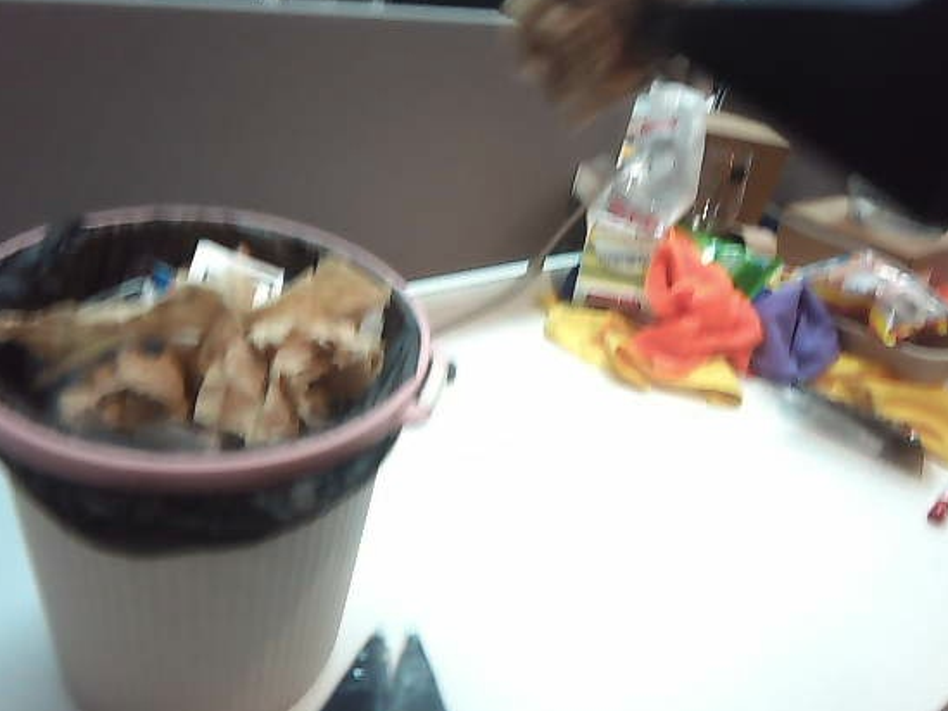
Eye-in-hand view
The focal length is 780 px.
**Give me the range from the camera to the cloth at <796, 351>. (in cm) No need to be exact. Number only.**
98

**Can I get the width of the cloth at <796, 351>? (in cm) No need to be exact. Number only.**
9

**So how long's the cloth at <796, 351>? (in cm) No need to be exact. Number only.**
13

